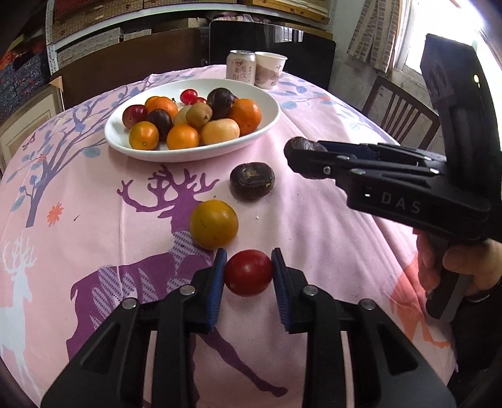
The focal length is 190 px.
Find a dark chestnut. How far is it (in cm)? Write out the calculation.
Position in the image: (251, 180)
Edges: (230, 184), (274, 178)
Span in the image = sqrt((274 - 230)^2 + (184 - 178)^2) = 44 px
Physical span ≈ 4.1 cm
Distance = focal length * physical span / span in the image = 190 * 4.1 / 44 = 17.7 cm
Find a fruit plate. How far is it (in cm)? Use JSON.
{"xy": [115, 132], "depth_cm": 20.4}
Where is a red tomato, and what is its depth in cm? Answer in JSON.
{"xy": [248, 271], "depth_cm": 10.6}
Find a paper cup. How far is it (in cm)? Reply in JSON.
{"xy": [269, 62], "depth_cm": 32.4}
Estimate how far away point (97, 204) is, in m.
0.158
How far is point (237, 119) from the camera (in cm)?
20.5
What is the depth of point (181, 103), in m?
0.294
